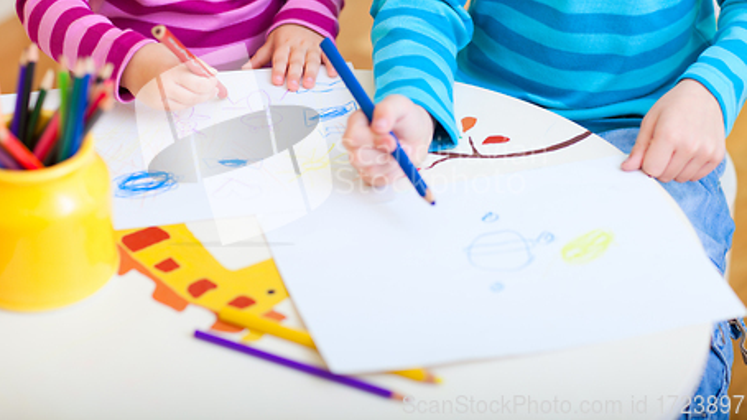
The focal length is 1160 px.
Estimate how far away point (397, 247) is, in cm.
91.4
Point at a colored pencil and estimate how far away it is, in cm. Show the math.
Location: (301, 338)
Endpoints: (219, 310), (440, 382)
Apparent size = √((440 − 219)² + (382 − 310)²) = 232 px
Physical size ≈ 17.0 cm
Distance from the camera = focal length × physical size / apparent size = 1160 × 17.0 / 232 = 85.0 cm
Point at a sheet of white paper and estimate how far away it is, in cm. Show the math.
Location: (226, 155)
Endpoints: (114, 178), (341, 132)
Apparent size = √((341 − 114)² + (178 − 132)²) = 232 px
Physical size ≈ 20.6 cm
Distance from the camera = focal length × physical size / apparent size = 1160 × 20.6 / 232 = 103.0 cm
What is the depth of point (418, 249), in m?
0.912
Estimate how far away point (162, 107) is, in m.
1.091
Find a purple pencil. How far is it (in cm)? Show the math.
Location: (300, 366)
Endpoints: (193, 333), (403, 399)
Apparent size = √((403 − 193)² + (399 − 333)²) = 220 px
Physical size ≈ 15.3 cm
Distance from the camera = focal length × physical size / apparent size = 1160 × 15.3 / 220 = 80.7 cm
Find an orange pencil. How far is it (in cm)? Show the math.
Location: (186, 55)
Endpoints: (155, 27), (226, 91)
Apparent size = √((226 − 155)² + (91 − 27)²) = 96 px
Physical size ≈ 8.4 cm
Distance from the camera = focal length × physical size / apparent size = 1160 × 8.4 / 96 = 101.5 cm
